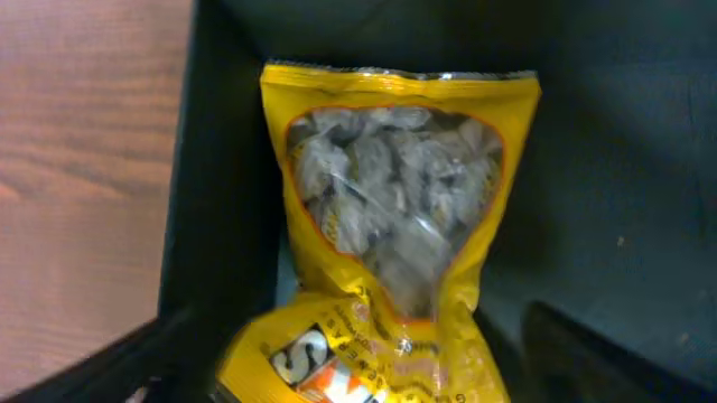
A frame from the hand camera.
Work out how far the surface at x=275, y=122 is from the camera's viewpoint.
About 140 millimeters
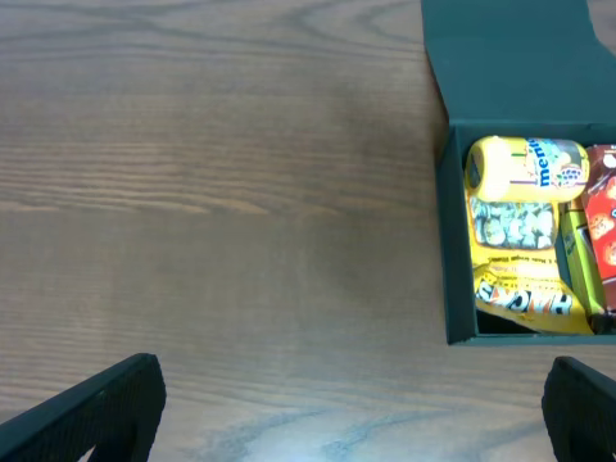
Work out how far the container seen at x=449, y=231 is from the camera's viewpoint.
About 365 millimeters
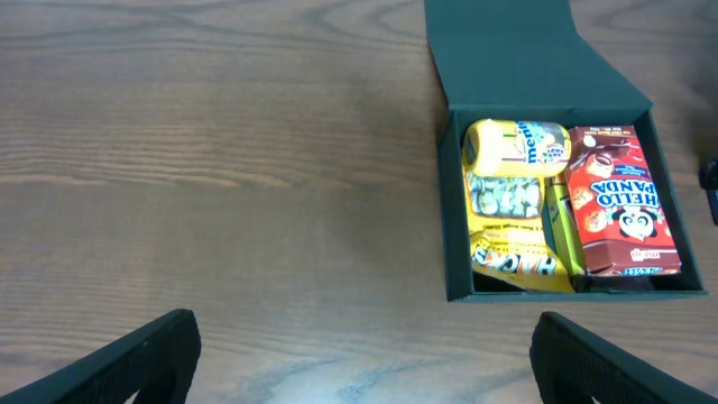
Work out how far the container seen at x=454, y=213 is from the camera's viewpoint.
About 355 millimeters
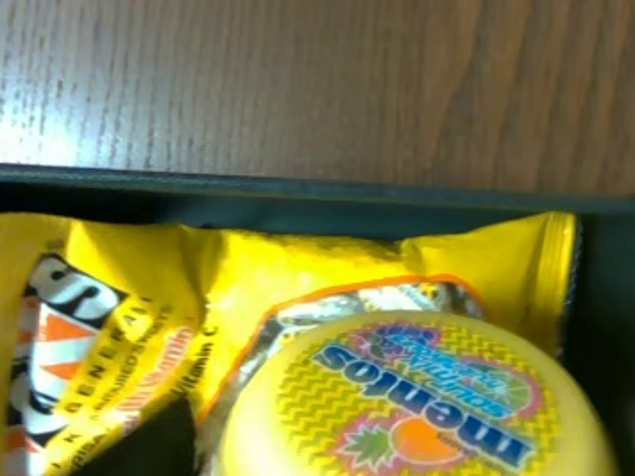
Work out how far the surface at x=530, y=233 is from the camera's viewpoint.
About 140 millimeters
